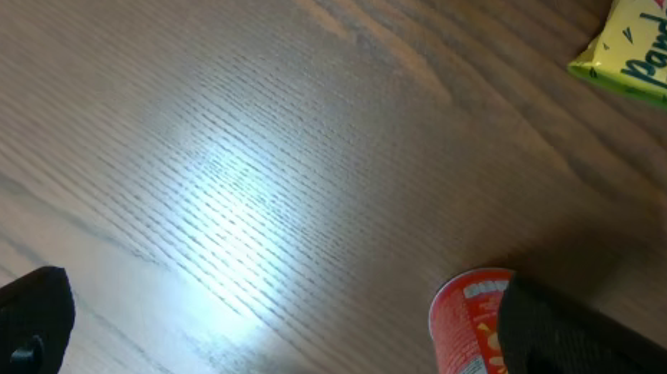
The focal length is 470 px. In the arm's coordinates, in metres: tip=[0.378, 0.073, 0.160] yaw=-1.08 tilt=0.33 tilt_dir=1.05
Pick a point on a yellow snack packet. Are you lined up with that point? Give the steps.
Yellow snack packet: at (646, 56)
Spot straight below the gripper: (334, 137)
Offset right in the image ≈ 0.138 m
Offset up in the image ≈ 0.048 m
Image right, in the arm's axes = (cos(yaw), sin(yaw)) = (cos(-1.08), sin(-1.08)) = (0.471, -0.882)
Image up, in the arm's axes = (-sin(yaw), cos(yaw)) = (0.882, 0.471)
Move = offset right × image right + offset up × image up = 0.138 × (0.471, -0.882) + 0.048 × (0.882, 0.471) = (0.107, -0.099) m
Goal = tip + move = (0.378, 0.073) + (0.107, -0.099) = (0.485, -0.026) m
Length of the move = √(0.107² + (-0.099)²) = 0.146 m
Lined up (within 0.02 m)? 0.146 ≥ 0.02, so no
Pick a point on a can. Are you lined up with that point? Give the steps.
Can: at (468, 298)
Spot straight below the gripper: (334, 137)
Offset right in the image ≈ 0.074 m
Offset up in the image ≈ -0.077 m
Image right, in the arm's axes = (cos(yaw), sin(yaw)) = (cos(-1.08), sin(-1.08)) = (0.471, -0.882)
Image up, in the arm's axes = (-sin(yaw), cos(yaw)) = (0.882, 0.471)
Move = offset right × image right + offset up × image up = 0.074 × (0.471, -0.882) + (-0.077) × (0.882, 0.471) = (-0.033, -0.102) m
Goal = tip + move = (0.378, 0.073) + (-0.033, -0.102) = (0.345, -0.029) m
Length of the move = √((-0.033)² + (-0.102)²) = 0.107 m
Lined up (within 0.02 m)? 0.107 ≥ 0.02, so no
